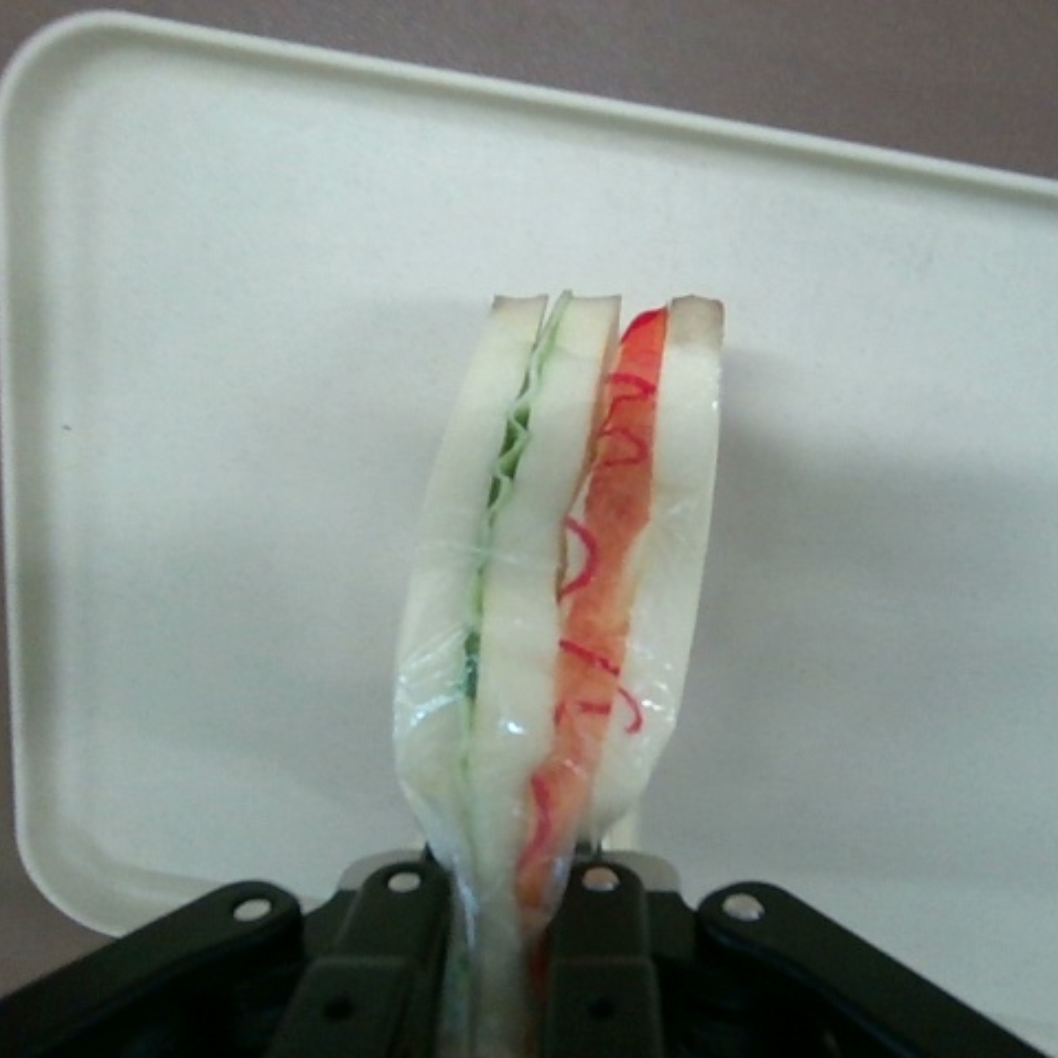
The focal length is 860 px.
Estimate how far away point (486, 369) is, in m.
0.16
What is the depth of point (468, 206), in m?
0.22
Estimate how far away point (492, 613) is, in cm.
13.5
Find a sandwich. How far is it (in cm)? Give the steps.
Position in the image: (554, 640)
Edges: (398, 647), (683, 696)
Size in pixels = √((683 - 398)² + (696 - 647)²) = 289 px
Real size ≈ 4.6 cm
Distance from the camera = focal length × real size / size in pixels = 860 × 4.6 / 289 = 13.7 cm
